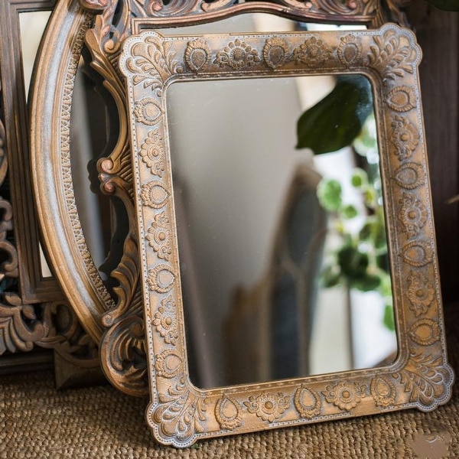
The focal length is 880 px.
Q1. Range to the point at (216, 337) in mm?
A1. Maybe 723 millimeters.

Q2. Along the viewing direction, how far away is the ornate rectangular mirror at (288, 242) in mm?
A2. 743 millimeters, roughly.

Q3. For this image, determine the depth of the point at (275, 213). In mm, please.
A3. Close to 744 millimeters.

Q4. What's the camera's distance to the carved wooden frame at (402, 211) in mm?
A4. I'd say 751 millimeters.

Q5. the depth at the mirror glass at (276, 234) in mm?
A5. It's about 742 millimeters away.

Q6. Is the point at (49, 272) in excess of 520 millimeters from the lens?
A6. Yes

